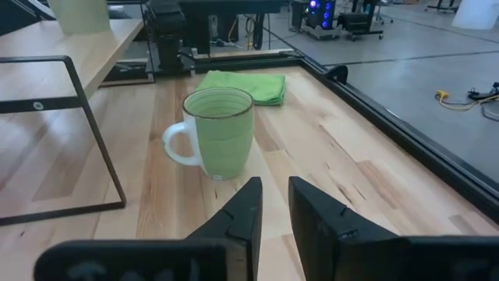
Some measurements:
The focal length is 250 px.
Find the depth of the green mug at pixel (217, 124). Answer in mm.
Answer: 283 mm, roughly.
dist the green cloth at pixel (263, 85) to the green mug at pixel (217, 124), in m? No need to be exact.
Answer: Straight line: 0.33 m.
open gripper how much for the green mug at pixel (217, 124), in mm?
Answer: Close to 91 mm.
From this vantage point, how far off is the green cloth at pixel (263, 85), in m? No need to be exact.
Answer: It's about 0.59 m away.
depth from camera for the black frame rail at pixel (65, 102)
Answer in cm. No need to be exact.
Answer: I'd say 22 cm.
